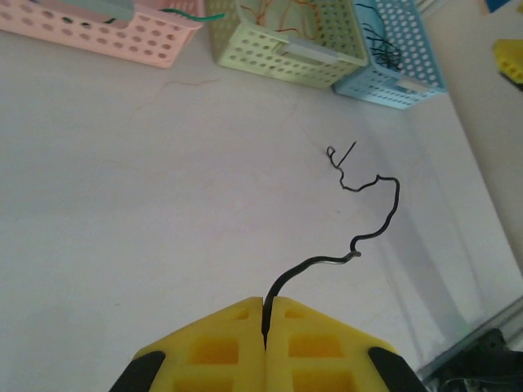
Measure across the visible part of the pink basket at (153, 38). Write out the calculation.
True size ≈ 15.5 cm
Opposite edges: (20, 33), (193, 33)
Apparent size = 193 − 20 = 173 px
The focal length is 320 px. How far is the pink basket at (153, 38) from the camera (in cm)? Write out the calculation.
Depth = focal length × true size / apparent size = 320 × 15.5 / 173 = 28.7 cm
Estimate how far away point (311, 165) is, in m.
0.44
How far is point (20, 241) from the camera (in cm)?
24.7
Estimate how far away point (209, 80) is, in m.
0.40
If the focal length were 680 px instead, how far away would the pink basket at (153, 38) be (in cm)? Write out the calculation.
Depth = focal length × true size / apparent size = 680 × 15.5 / 173 = 60.9 cm
